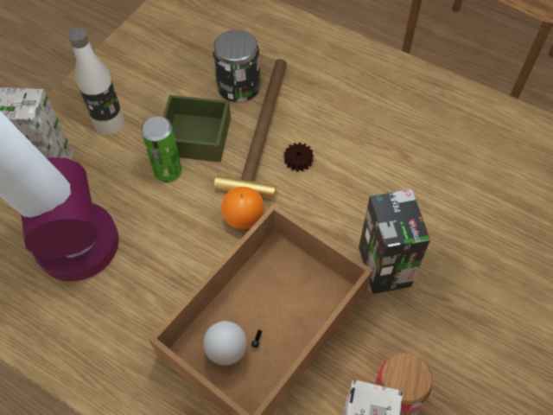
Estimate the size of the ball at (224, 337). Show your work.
Real size ≈ 6.5 cm
Endpoints: (224, 321), (224, 365)
Size in the image = 365 - 321 = 44 px
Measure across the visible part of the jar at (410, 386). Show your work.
Real size ≈ 7.1 cm
Endpoints: (388, 360), (424, 401)
Size in the image = √((424 - 388)² + (401 - 360)²) = 55 px
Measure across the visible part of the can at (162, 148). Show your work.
Real size ≈ 4.9 cm
Endpoints: (148, 153), (175, 145)
Size in the image = √((175 - 148)² + (153 - 145)²) = 28 px
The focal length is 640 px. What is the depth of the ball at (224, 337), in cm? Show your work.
Depth = focal length · real size / size in the image = 640 · 6.5 / 44 = 94.5 cm
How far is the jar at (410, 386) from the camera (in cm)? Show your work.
Depth = focal length · real size / size in the image = 640 · 7.1 / 55 = 82.6 cm
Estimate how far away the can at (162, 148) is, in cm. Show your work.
Depth = focal length · real size / size in the image = 640 · 4.9 / 28 = 112.0 cm
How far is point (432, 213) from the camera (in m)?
1.145
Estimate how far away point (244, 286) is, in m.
1.069
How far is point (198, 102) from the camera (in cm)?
122.8
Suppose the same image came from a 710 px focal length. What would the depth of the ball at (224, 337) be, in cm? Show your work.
Depth = focal length · real size / size in the image = 710 · 6.5 / 44 = 104.9 cm
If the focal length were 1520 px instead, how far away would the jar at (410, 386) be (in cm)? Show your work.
Depth = focal length · real size / size in the image = 1520 · 7.1 / 55 = 196.2 cm
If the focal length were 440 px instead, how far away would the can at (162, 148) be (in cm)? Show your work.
Depth = focal length · real size / size in the image = 440 · 4.9 / 28 = 77.0 cm
